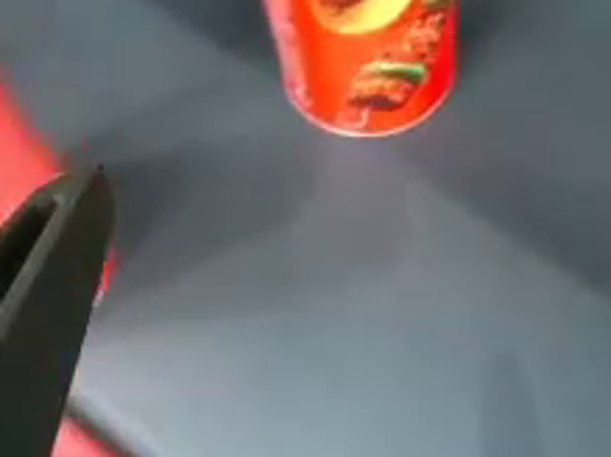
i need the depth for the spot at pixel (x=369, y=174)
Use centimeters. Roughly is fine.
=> Around 34 centimeters
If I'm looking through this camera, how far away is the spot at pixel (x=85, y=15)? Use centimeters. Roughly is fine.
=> Around 40 centimeters
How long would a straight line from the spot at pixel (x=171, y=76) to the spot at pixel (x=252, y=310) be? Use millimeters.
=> Around 109 millimeters
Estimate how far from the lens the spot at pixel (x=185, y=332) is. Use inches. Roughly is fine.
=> Around 13 inches
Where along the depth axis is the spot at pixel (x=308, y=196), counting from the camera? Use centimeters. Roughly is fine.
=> Around 34 centimeters
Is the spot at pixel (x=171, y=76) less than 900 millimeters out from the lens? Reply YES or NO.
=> YES
